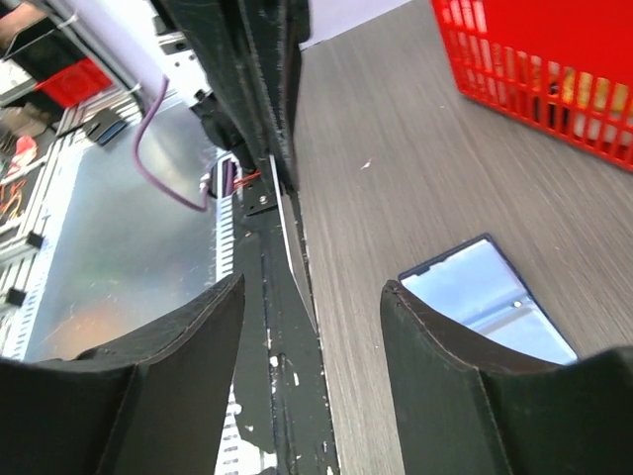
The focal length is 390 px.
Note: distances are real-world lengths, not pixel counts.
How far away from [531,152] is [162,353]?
0.454 meters

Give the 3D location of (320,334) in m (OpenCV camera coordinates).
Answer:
(0.003, 0.104, 0.414)

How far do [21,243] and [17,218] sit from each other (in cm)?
14.8

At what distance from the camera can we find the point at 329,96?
60.2cm

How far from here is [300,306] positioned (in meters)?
0.438

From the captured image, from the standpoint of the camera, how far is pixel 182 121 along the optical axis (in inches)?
28.95

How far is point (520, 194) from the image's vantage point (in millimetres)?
405

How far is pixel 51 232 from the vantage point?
28.12 inches

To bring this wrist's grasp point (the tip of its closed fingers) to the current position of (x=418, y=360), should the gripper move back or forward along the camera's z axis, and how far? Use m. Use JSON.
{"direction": "back", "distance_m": 0.058}

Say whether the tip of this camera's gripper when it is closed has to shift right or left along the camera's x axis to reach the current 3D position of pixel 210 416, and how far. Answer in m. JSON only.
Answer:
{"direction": "left", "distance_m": 0.026}

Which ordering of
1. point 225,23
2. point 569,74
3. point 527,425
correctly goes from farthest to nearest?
point 569,74, point 225,23, point 527,425

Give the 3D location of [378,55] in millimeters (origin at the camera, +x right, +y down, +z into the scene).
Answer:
(95, -285, 606)

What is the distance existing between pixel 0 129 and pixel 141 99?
0.656 meters

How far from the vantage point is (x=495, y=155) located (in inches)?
17.30

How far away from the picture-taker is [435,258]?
40.5 cm

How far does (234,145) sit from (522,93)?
0.340m

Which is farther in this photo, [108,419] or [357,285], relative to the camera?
[357,285]

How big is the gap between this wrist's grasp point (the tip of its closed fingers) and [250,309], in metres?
0.328

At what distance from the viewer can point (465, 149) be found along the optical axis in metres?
0.459

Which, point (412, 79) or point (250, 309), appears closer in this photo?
point (250, 309)

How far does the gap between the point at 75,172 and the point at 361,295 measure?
27.11 inches

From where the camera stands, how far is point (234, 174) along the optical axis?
0.594 m

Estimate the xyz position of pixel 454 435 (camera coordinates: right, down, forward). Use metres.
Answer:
(0.025, 0.036, 0.069)

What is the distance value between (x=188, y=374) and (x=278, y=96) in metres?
0.118

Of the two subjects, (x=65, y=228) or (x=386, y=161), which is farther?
(x=65, y=228)

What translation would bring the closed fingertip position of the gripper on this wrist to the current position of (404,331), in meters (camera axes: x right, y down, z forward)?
(0.026, 0.008, -0.043)

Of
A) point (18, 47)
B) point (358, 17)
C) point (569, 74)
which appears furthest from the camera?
point (18, 47)
